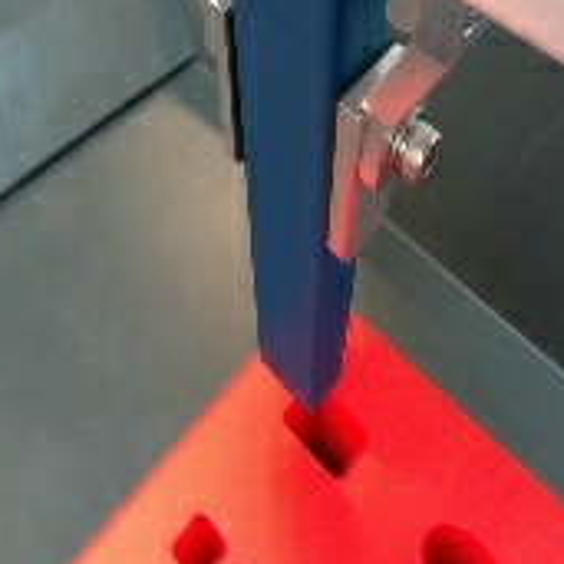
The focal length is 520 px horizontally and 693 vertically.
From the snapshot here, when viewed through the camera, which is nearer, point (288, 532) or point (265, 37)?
point (265, 37)

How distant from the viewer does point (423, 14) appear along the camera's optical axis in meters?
0.103

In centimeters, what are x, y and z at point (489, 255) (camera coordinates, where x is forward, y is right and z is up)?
(32.3, 13.0, 1.2)

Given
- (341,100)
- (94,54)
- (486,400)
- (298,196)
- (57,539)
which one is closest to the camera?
(341,100)

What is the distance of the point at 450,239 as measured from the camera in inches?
13.37

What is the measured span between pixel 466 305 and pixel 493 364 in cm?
3.5

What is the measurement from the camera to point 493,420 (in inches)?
11.66

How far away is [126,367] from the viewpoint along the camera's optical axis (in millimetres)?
320

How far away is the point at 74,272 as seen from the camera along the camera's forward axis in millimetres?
358

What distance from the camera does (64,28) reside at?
42.2 centimetres

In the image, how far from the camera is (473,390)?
1.001ft

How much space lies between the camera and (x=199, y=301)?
343 mm

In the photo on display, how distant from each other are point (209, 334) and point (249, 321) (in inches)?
1.03

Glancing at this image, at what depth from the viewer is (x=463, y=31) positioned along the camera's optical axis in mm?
99

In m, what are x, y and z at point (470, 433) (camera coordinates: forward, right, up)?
(0.239, 0.087, -0.053)

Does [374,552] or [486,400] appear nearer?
[374,552]

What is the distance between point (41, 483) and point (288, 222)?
0.217 m

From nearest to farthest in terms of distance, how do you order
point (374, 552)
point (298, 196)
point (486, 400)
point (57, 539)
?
point (298, 196), point (374, 552), point (57, 539), point (486, 400)

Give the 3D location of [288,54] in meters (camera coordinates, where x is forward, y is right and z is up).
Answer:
(0.115, 0.001, 0.038)

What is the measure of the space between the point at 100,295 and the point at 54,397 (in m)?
0.061

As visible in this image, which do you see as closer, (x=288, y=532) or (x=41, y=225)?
(x=288, y=532)

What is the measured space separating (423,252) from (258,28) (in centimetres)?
26.1

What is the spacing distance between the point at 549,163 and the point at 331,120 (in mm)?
209
